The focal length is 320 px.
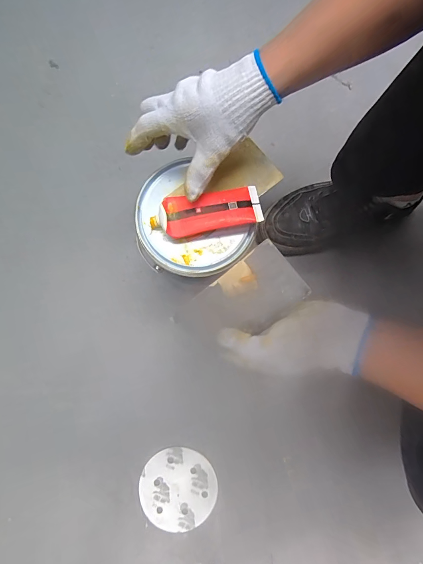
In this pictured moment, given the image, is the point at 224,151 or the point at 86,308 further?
the point at 86,308

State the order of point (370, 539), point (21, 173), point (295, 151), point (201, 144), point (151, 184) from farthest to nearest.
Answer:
point (295, 151)
point (21, 173)
point (370, 539)
point (151, 184)
point (201, 144)

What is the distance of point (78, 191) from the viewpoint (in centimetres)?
59.1

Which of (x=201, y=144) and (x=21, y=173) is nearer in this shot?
(x=201, y=144)

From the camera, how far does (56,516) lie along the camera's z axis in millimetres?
501

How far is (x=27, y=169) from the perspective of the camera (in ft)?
1.851

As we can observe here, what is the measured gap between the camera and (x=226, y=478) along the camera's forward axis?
502 mm

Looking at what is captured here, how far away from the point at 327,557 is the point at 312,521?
0.055m

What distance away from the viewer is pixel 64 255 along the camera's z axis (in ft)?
1.867

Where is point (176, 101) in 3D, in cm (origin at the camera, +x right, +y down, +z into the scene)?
(-3.6, -18.6, 33.2)

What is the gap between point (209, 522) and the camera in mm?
493

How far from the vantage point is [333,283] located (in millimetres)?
547

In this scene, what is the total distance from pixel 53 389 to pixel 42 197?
0.332 metres

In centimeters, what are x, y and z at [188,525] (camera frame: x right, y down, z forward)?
(-3.5, 37.2, 49.1)

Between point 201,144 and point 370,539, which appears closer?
point 201,144

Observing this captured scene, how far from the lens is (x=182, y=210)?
38.9cm

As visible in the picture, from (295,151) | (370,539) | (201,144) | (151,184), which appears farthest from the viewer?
(295,151)

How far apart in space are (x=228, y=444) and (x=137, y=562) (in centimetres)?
21.7

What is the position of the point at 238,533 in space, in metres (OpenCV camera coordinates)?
(0.041, 0.383, 0.489)

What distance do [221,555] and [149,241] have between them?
0.482 meters

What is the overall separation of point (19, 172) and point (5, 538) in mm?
588

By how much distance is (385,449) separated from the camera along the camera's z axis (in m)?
0.505

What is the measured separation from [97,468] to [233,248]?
1.362 ft
